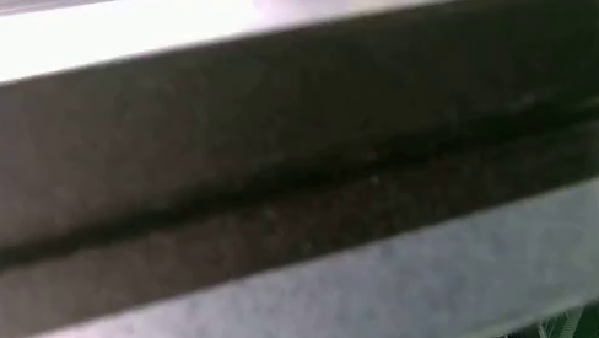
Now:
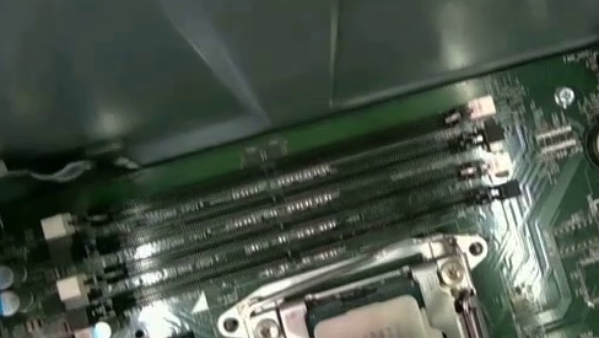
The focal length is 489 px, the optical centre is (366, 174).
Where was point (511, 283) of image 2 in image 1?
out of view
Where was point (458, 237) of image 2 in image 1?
out of view
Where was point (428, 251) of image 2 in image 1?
out of view
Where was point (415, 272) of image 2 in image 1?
out of view
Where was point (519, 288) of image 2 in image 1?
out of view
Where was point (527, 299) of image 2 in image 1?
out of view
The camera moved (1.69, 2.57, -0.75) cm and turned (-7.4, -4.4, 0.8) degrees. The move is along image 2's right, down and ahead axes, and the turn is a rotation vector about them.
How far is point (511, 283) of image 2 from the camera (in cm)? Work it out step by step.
In image 1: out of view, so can't triangulate
Depth ≈ 18.6 cm
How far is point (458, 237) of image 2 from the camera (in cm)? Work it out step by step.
In image 1: out of view, so can't triangulate
Depth ≈ 18.3 cm
